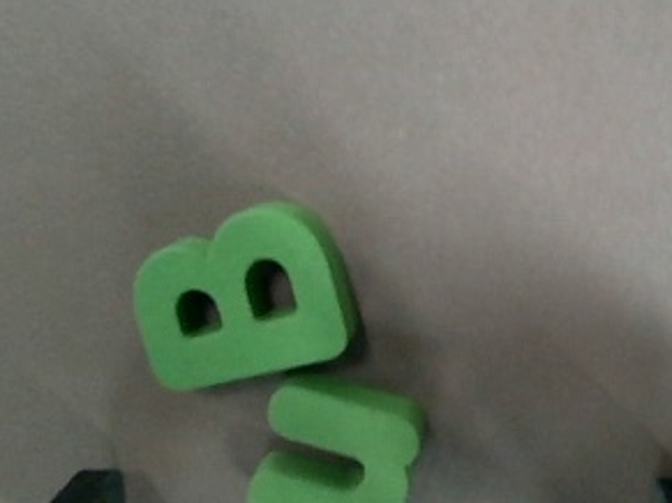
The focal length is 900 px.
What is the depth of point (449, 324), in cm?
14.1
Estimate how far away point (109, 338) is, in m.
0.144
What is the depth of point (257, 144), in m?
0.138
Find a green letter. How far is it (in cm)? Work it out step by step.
Pixel: (211, 321)
Edges: (139, 327), (343, 268)
Apparent size = sqrt((343 - 139)^2 + (327 - 268)^2) = 212 px
Physical size: about 3.2 cm
Depth = focal length * physical size / apparent size = 900 * 3.2 / 212 = 13.6 cm
